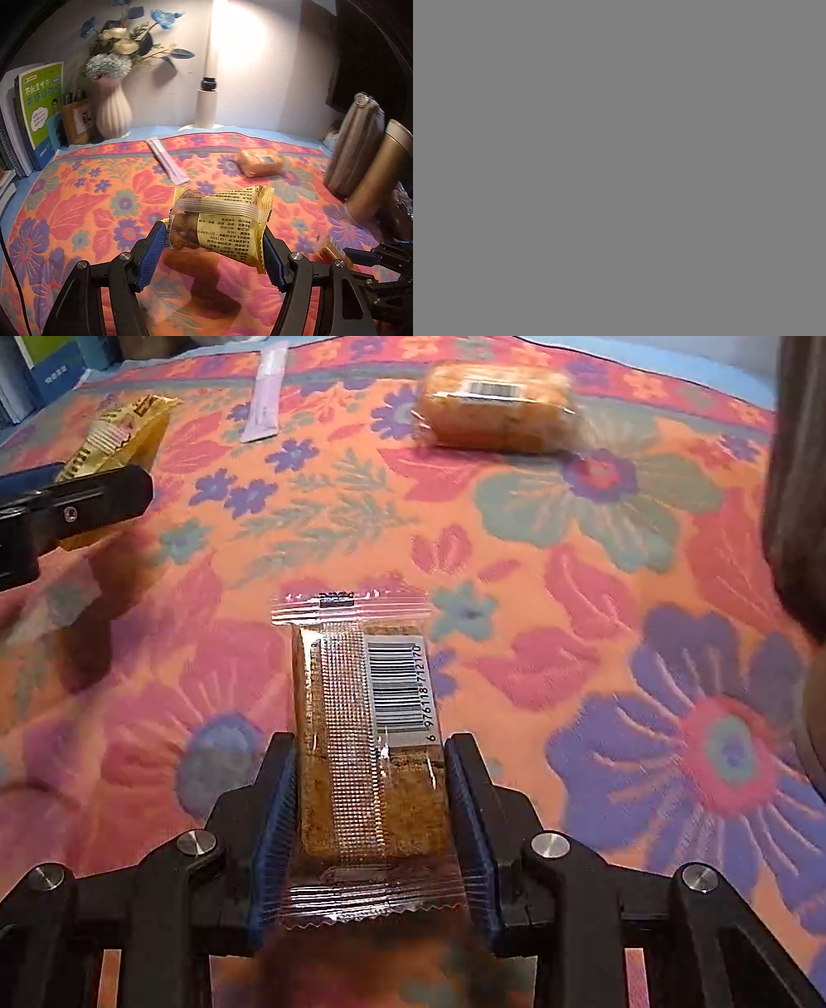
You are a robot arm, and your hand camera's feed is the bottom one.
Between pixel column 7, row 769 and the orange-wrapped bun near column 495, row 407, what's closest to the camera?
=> pixel column 7, row 769
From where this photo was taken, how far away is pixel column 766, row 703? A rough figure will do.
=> 6 inches
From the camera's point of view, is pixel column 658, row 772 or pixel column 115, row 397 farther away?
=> pixel column 115, row 397
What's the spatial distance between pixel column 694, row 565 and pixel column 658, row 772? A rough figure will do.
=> 4 inches
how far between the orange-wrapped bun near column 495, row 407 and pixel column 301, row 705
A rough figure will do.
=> 7 inches
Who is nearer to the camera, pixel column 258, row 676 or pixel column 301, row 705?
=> pixel column 301, row 705
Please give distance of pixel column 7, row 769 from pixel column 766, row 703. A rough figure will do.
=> 11 inches
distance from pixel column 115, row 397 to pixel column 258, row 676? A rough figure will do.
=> 14 inches
